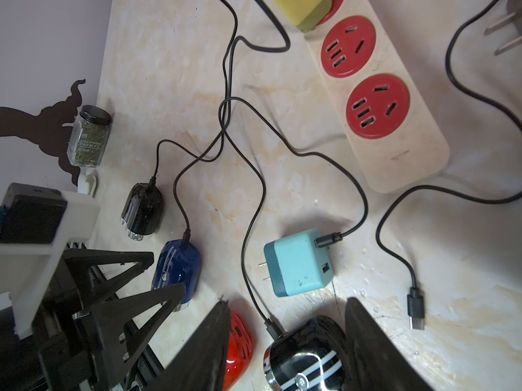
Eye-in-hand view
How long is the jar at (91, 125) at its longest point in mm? I'd guess 112 mm.
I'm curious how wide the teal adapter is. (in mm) 49 mm, roughly.
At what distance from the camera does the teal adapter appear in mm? Maybe 167 mm.
